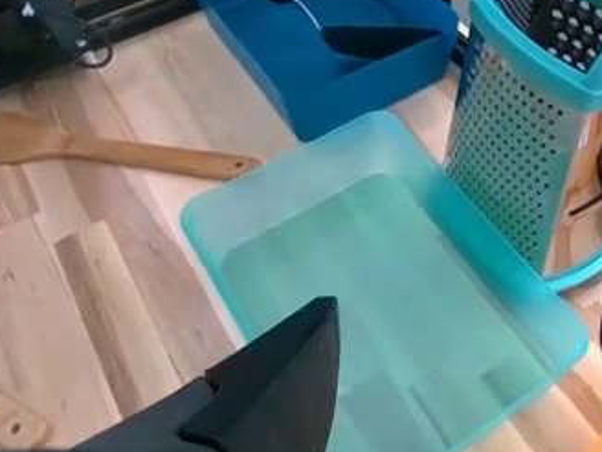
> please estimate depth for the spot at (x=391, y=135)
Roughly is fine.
About 0.50m
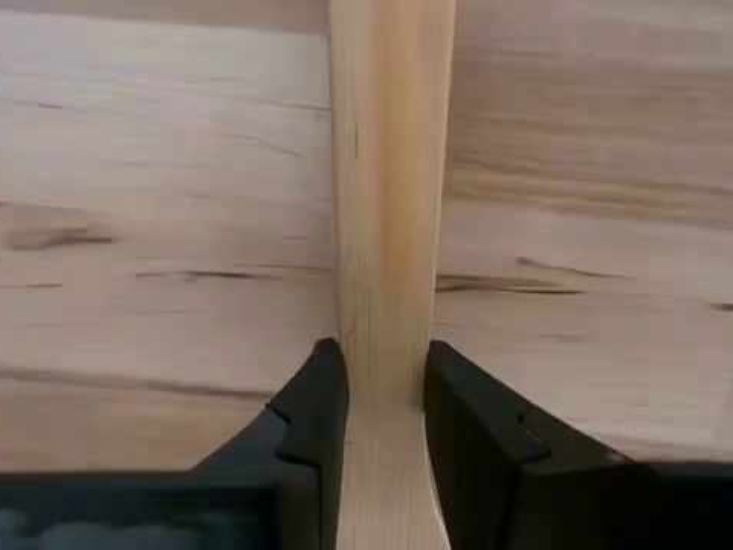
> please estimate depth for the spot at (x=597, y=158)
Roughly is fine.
About 0.11m
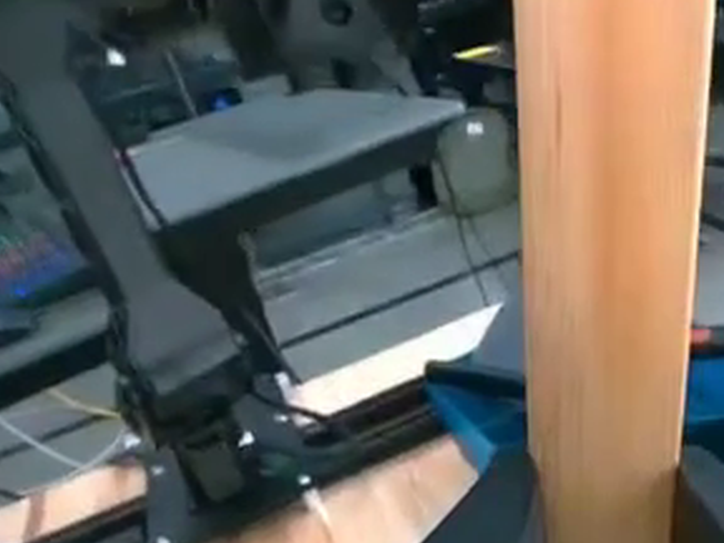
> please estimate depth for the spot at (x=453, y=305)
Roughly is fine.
About 2.86m
